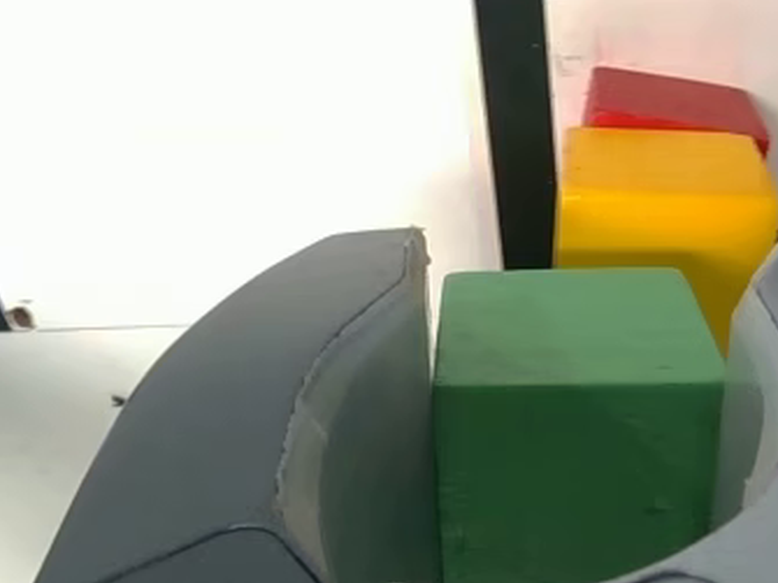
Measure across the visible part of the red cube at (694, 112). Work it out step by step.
True span: about 4.2 cm
Edge pixels: (588, 93), (766, 126)
Apparent span = sqrt((766 - 588)^2 + (126 - 93)^2) = 181 px
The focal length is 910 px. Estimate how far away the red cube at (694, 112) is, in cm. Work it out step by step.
Depth = focal length * true span / apparent span = 910 * 4.2 / 181 = 21.1 cm
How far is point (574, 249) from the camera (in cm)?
17.3
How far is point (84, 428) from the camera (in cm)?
32.4
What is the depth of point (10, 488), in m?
0.346
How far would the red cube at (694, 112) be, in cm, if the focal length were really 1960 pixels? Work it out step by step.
Depth = focal length * true span / apparent span = 1960 * 4.2 / 181 = 45.5 cm
